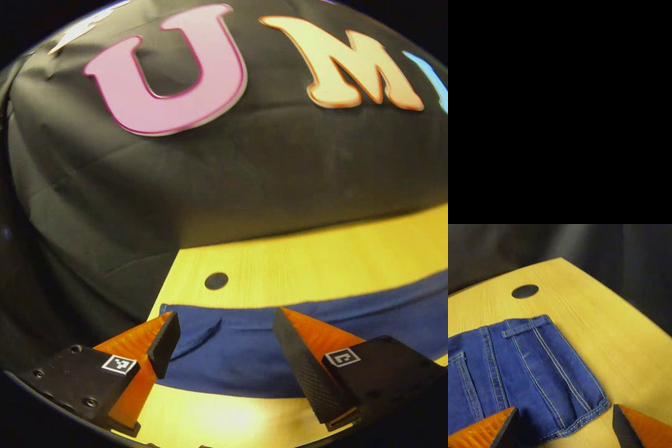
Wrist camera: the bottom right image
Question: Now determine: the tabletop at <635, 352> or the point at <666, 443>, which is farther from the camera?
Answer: tabletop at <635, 352>

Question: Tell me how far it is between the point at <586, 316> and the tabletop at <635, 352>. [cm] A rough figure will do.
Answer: 10

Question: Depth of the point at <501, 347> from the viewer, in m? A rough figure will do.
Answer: 0.22

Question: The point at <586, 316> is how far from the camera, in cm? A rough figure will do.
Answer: 28

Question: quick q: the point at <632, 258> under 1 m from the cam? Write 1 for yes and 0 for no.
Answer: 1

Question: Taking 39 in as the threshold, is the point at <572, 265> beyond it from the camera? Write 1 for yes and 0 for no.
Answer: 0

